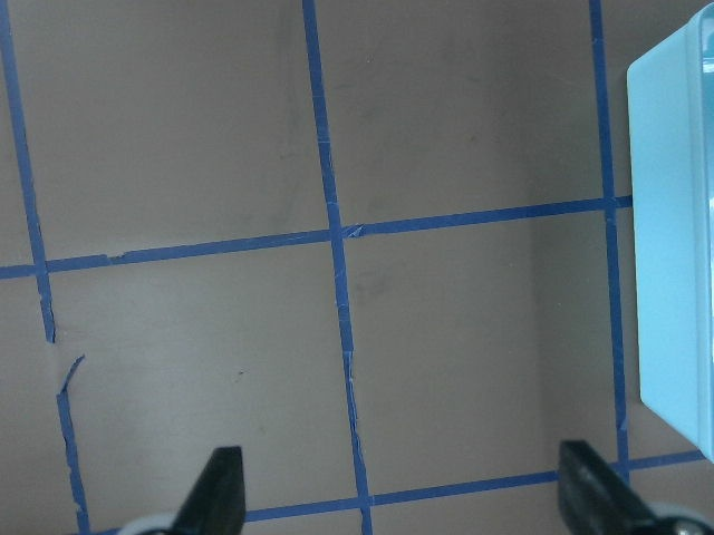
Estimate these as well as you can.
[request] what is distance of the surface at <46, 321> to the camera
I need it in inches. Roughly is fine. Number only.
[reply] 17
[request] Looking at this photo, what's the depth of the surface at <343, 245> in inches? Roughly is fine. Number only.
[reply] 17
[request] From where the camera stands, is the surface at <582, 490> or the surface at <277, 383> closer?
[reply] surface at <582, 490>
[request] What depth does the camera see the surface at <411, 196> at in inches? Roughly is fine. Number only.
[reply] 17
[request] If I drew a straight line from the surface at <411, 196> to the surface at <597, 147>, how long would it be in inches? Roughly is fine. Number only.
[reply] 6
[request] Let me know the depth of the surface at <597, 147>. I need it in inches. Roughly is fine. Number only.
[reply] 17
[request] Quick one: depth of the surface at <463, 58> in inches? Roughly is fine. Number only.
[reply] 17
